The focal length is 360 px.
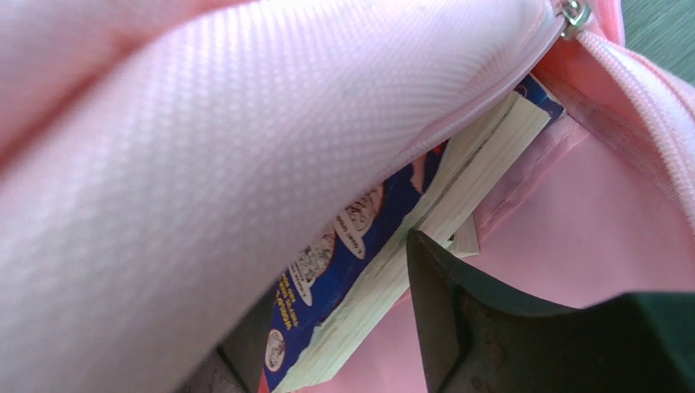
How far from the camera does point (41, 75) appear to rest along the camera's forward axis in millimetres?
62

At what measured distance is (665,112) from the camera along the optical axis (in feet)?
0.347

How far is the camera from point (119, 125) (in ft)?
0.198

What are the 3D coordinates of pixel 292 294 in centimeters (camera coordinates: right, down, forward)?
(-2.4, 4.0, 14.6)

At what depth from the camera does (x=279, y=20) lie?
76 mm

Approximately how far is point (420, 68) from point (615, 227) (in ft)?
0.496

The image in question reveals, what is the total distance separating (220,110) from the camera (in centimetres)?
6.5

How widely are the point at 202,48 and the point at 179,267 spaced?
0.137 feet

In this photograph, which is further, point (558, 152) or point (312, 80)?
point (558, 152)

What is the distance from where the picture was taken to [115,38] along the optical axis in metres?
0.066

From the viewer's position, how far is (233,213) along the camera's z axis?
0.208 feet

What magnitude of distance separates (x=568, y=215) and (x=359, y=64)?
158mm

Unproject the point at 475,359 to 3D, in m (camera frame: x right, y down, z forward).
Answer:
(0.025, 0.032, 0.069)

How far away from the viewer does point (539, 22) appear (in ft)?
0.367

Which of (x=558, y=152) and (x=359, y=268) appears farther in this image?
(x=558, y=152)

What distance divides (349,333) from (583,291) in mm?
120

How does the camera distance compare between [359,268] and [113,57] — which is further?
[359,268]
